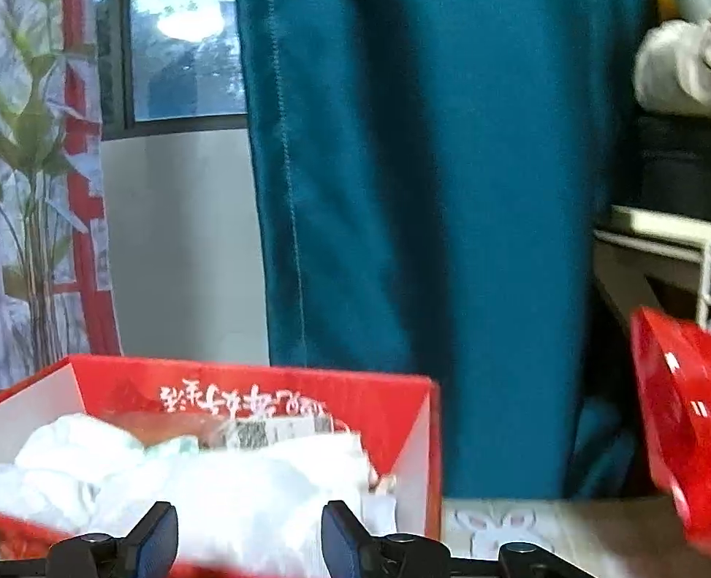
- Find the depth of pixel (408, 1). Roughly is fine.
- About 38 cm.
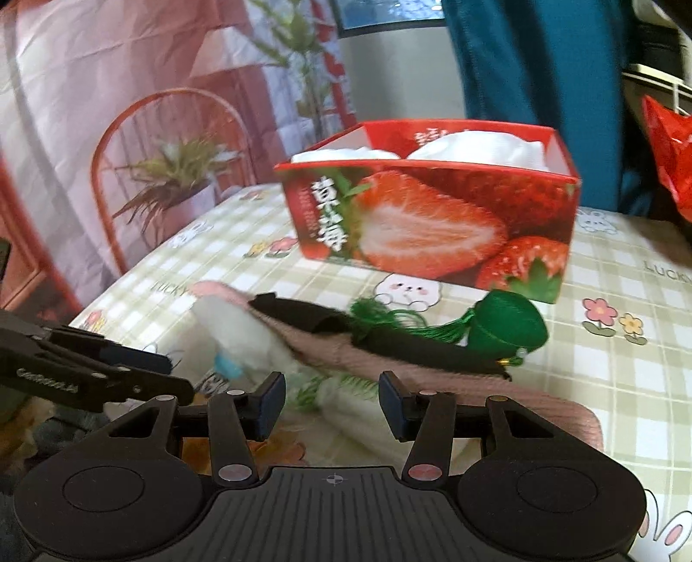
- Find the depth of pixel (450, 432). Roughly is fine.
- About 7 cm.
